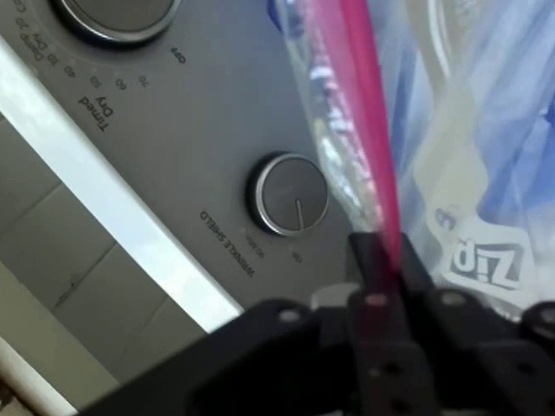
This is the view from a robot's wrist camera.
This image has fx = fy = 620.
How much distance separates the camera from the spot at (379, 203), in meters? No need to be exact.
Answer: 0.16m.
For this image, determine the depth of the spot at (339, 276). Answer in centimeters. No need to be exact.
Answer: 40cm.
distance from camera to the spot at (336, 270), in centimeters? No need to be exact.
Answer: 40cm.
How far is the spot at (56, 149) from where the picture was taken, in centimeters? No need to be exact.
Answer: 34cm.
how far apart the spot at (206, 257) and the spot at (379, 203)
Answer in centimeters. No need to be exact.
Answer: 21cm.
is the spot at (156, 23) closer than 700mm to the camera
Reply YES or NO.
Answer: YES.
